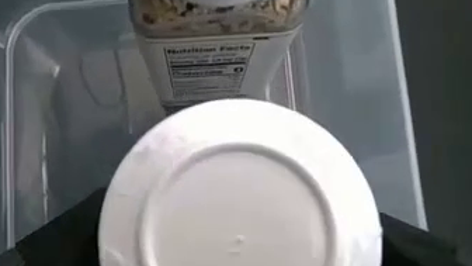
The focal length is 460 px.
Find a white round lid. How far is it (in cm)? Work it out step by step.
Location: (239, 232)
Edge pixels: (99, 240), (379, 240)
Apparent size = 379 - 99 = 280 px
Physical size ≈ 4.3 cm
Distance = focal length × physical size / apparent size = 460 × 4.3 / 280 = 7.1 cm
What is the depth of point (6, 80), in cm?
18.6
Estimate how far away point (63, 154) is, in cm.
18.4
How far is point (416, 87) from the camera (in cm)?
18.1
